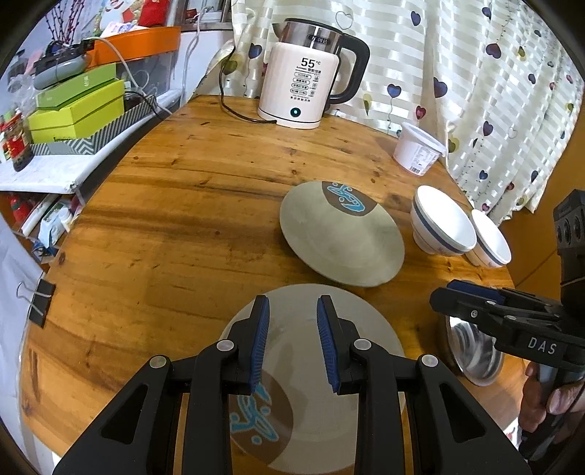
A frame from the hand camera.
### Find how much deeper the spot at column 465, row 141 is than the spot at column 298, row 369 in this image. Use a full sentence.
The spot at column 465, row 141 is more remote from the camera than the spot at column 298, row 369 by 15.0 inches.

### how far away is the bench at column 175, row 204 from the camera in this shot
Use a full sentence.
Relative to the camera, the bench at column 175, row 204 sits at a depth of 8.9 inches.

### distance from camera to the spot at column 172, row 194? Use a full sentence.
From the look of it, the spot at column 172, row 194 is 9.2 inches from the camera.

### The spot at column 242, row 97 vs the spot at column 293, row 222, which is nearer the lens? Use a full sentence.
Depth-wise, of the spot at column 242, row 97 and the spot at column 293, row 222, the nearer is the spot at column 293, row 222.

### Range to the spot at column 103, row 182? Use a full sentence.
In this image, the depth of the spot at column 103, row 182 is roughly 8.7 inches.

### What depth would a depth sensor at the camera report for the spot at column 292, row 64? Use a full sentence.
The distance from the camera to the spot at column 292, row 64 comes out to 12.3 inches.

